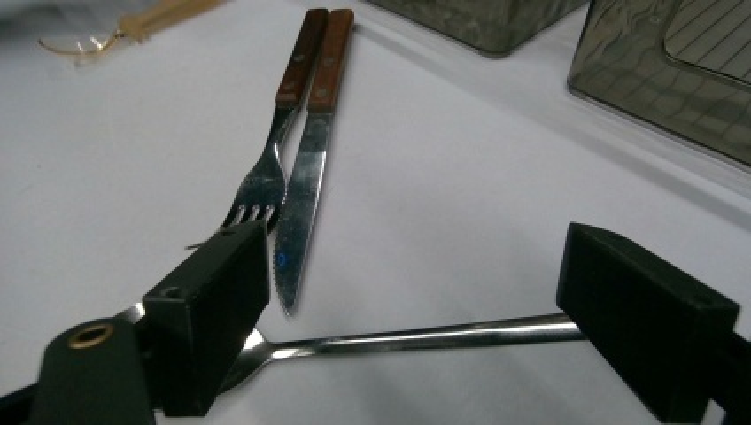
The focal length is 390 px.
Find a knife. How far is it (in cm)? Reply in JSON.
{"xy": [303, 188], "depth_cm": 16.7}
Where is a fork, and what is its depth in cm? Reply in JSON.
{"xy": [261, 190], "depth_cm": 17.0}
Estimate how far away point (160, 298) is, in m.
0.06
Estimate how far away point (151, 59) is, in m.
0.26
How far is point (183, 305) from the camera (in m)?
0.06
